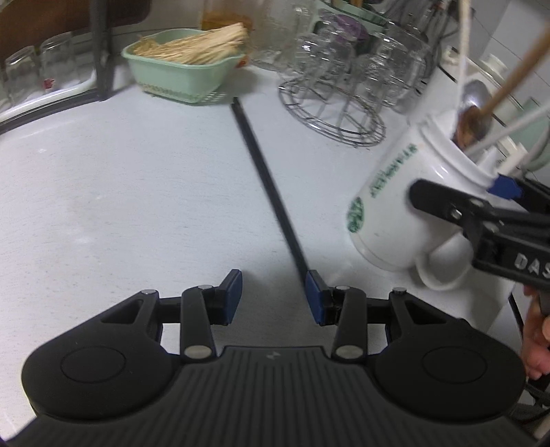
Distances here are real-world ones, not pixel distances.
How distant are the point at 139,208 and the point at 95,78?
216 mm

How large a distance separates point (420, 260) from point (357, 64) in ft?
0.957

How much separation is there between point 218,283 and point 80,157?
0.189 metres

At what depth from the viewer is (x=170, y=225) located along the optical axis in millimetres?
190

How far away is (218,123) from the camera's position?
274 mm

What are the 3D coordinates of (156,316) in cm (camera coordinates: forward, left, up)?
(8.2, 4.3, -3.6)

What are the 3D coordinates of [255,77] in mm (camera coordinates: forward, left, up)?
(361, 29, 214)

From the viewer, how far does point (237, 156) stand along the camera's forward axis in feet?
0.819

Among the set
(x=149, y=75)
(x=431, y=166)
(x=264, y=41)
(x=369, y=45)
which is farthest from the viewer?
(x=264, y=41)

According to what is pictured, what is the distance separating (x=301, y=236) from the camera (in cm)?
21.6

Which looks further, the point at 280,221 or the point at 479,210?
the point at 280,221

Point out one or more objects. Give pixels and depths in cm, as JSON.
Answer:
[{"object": "long black chopstick", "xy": [265, 179], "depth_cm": 24.1}, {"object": "white mug", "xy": [388, 210], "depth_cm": 17.6}]

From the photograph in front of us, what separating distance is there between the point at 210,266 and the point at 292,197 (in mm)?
100

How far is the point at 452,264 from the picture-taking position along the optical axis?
9.45 inches

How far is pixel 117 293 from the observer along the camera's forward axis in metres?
0.149

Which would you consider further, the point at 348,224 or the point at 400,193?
the point at 348,224

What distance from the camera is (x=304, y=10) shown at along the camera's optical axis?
29.3 cm

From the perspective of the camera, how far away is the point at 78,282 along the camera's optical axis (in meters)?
0.142
